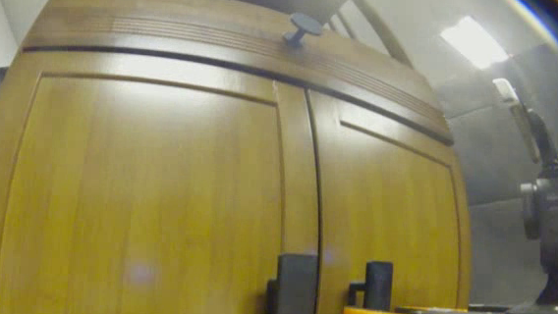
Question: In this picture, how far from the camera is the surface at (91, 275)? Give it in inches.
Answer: 4.2 in

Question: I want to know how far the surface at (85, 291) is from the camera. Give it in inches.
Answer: 4.0 in

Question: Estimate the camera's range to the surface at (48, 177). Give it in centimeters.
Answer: 11.5 cm

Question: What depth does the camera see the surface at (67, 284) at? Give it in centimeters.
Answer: 10.0 cm

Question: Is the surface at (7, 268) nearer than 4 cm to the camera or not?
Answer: No

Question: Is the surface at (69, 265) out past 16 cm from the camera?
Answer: No

